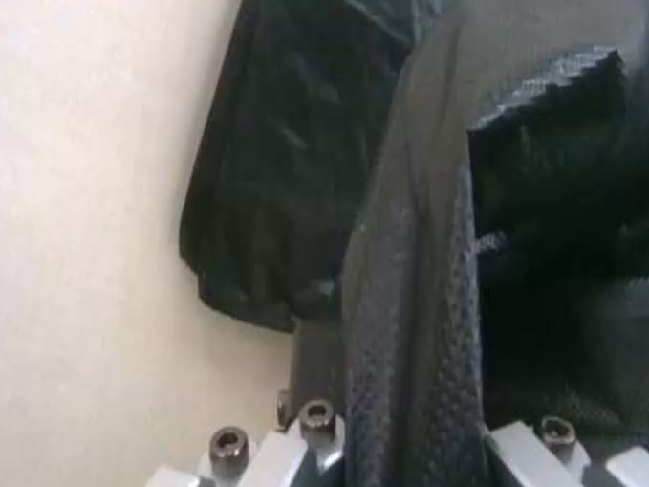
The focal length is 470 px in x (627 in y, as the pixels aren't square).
Pick the farther one: the surface at x=13, y=251 or the surface at x=146, y=397. Answer in a sentence.
Out of the surface at x=13, y=251 and the surface at x=146, y=397, the one further from the camera is the surface at x=146, y=397.
Tell me if the surface at x=289, y=45 is nearer to the camera than 5.8 in. Yes or no?
No.
Tell me how far into the scene the surface at x=178, y=260 sits, measured from the camera. Use inches. Round it. Answer in a sentence.
The camera sees the surface at x=178, y=260 at a depth of 13 in.
what's the real distance the surface at x=178, y=260 to the surface at x=13, y=251
Use inches. Round it. Answer in a sentence.
The actual distance between the surface at x=178, y=260 and the surface at x=13, y=251 is close to 4 in.
Let me know whether the surface at x=96, y=189 is farther from the camera than 6 in. Yes or no?
Yes.
I need to know which is nearer the camera, the surface at x=67, y=8 or the surface at x=142, y=198. Answer in a sentence.
The nearer to the camera, of the surface at x=67, y=8 and the surface at x=142, y=198, is the surface at x=67, y=8.
